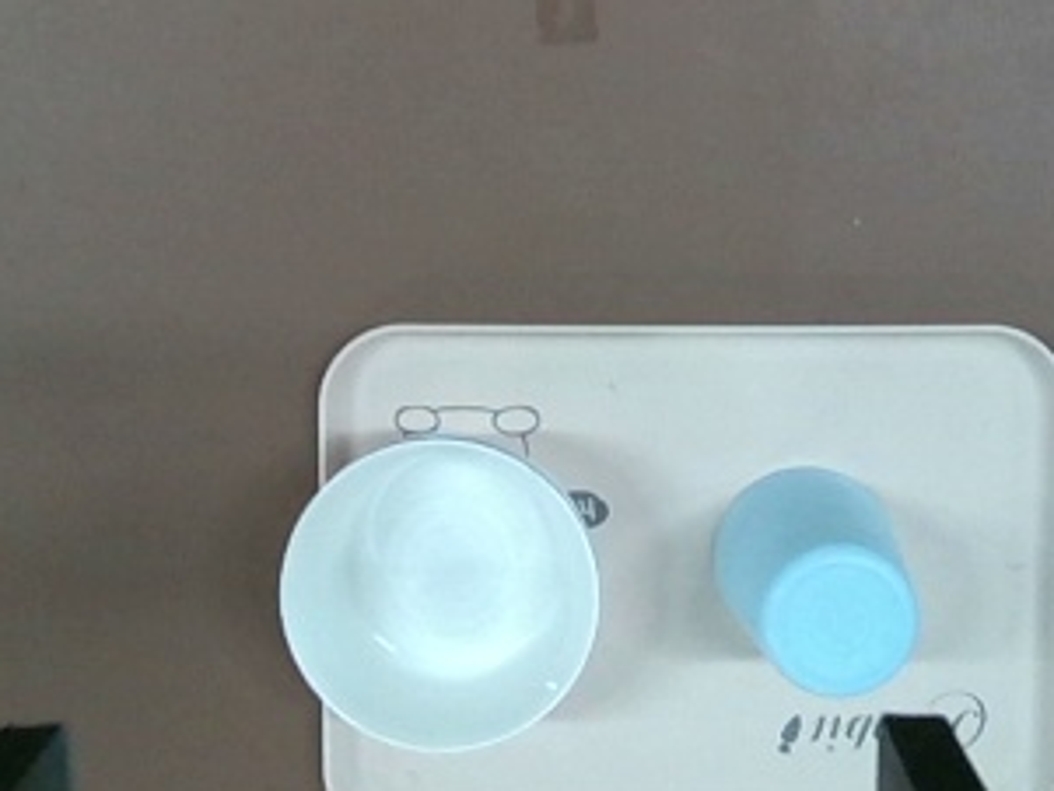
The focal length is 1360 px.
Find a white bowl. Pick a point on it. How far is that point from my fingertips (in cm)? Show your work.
Where the fingertips would meet: at (482, 745), depth ≈ 16.4 cm
White bowl: at (435, 593), depth ≈ 54.6 cm
Ahead = object depth − fingertip depth = 54.6 − 16.4 = 38.2 cm
Right of the fingertips ≈ -4.3 cm
Down from the fingertips ≈ 8.3 cm
Total distance = √(ahead² + right² + down²) = √(38.2² + (-4.3)² + 8.3²) = 39.3 cm
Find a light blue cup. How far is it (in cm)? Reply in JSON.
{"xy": [810, 568], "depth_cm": 47.3}
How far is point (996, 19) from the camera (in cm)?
55.2
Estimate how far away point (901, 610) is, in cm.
47.7
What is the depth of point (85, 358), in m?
0.560
